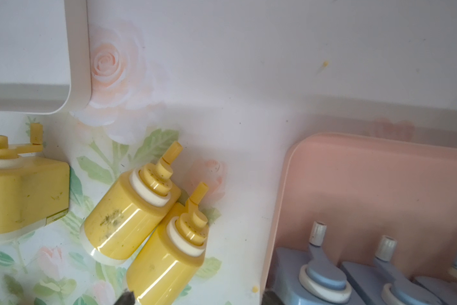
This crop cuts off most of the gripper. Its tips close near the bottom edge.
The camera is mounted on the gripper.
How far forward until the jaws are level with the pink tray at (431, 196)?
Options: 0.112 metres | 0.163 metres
0.112 metres
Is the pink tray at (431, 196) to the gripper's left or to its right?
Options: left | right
right
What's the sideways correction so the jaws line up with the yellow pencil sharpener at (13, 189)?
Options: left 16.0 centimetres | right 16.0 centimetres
left 16.0 centimetres
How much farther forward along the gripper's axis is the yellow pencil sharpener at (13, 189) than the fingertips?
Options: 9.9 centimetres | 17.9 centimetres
9.9 centimetres
